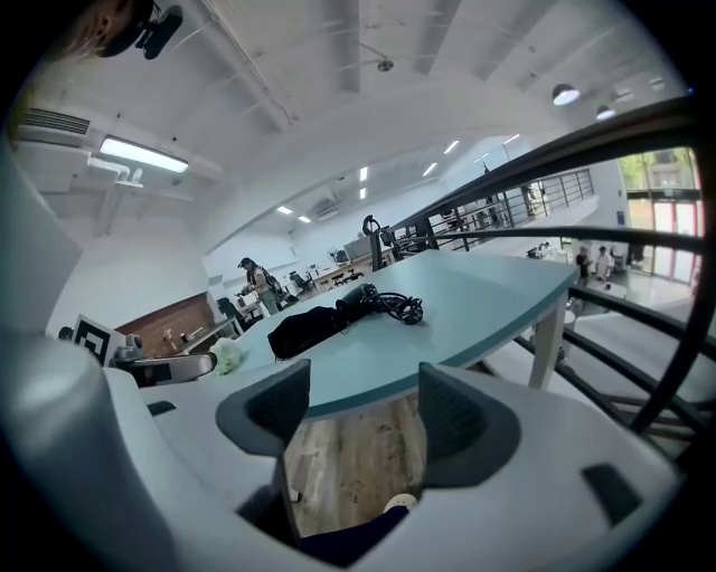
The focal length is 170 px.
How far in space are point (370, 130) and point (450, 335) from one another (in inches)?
130.75

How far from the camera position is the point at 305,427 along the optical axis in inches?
36.28

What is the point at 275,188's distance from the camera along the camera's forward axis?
248.0 centimetres

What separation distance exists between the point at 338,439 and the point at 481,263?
1.147 meters

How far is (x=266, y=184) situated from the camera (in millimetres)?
2466

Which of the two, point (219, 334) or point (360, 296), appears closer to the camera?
point (360, 296)

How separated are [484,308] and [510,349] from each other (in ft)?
2.906

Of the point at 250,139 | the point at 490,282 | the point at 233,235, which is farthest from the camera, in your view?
the point at 233,235

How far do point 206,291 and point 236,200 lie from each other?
6.289 ft

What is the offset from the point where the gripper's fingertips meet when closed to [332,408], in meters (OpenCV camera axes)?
(-0.031, 0.134, 0.109)

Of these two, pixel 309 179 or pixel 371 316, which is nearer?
pixel 371 316

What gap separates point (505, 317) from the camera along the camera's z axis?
0.213 m

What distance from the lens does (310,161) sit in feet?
7.824

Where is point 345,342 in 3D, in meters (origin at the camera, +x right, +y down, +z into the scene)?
(-0.029, 0.132, 0.360)

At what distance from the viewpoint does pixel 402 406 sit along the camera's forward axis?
86.7cm

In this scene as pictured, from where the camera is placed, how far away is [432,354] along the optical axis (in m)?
0.224

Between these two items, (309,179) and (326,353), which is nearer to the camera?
(326,353)

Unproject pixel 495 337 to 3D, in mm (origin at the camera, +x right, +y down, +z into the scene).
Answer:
(202, 82, 204)

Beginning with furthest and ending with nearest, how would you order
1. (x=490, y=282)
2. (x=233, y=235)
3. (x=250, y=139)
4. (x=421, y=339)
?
1. (x=233, y=235)
2. (x=250, y=139)
3. (x=490, y=282)
4. (x=421, y=339)

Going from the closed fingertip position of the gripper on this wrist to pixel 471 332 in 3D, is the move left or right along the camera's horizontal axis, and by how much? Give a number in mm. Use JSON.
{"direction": "right", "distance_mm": 181}

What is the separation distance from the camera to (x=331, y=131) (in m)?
2.267

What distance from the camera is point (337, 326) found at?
1.387 feet

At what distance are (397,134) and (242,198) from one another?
292.4cm

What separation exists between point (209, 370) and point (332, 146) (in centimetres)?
320.6

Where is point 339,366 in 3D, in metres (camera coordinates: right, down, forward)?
(-0.034, 0.152, 0.285)

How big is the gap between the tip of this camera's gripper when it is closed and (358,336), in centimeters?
26.5

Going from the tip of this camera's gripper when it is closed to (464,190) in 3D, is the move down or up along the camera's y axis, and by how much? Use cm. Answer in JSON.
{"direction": "up", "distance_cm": 45.0}
